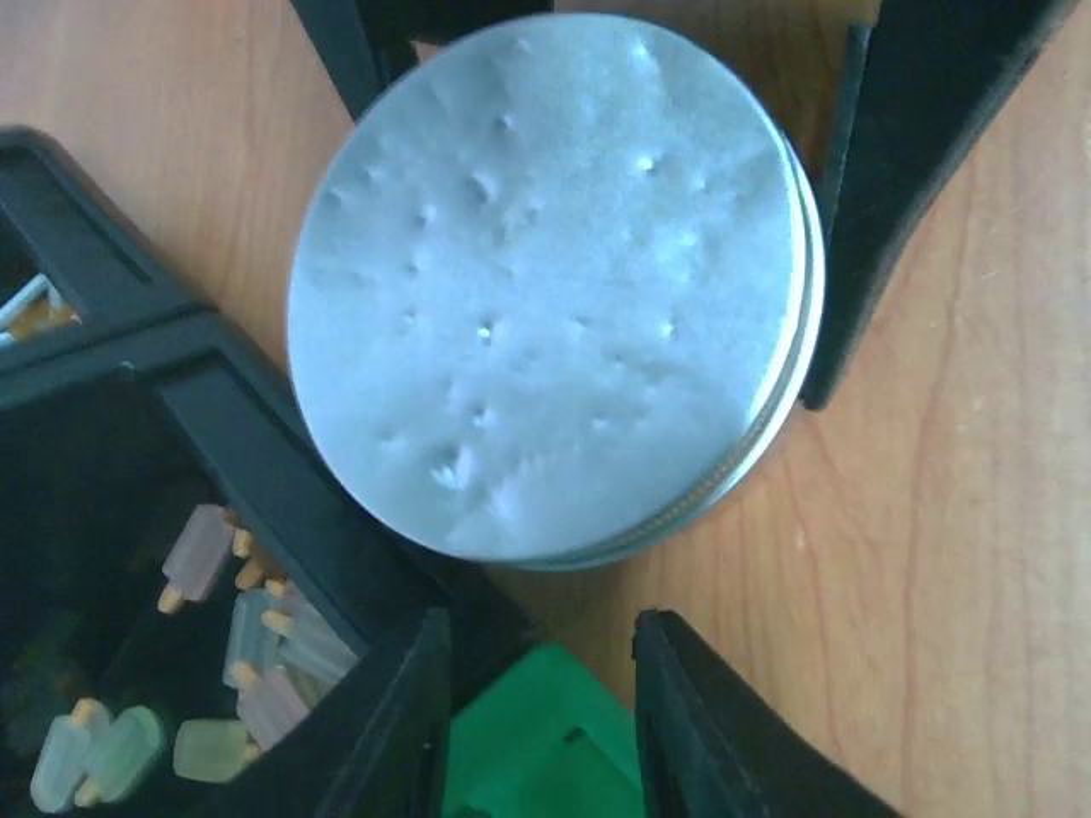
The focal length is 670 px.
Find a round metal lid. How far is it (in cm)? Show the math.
Location: (548, 299)
Endpoints: (317, 444), (776, 129)
Span in the image = sqrt((776 - 317)^2 + (444 - 129)^2) = 557 px
True span ≈ 8.1 cm
Depth = focal length * true span / span in the image = 670 * 8.1 / 557 = 9.7 cm
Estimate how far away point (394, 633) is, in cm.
8.2
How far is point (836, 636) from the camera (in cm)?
13.0
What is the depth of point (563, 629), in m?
0.154
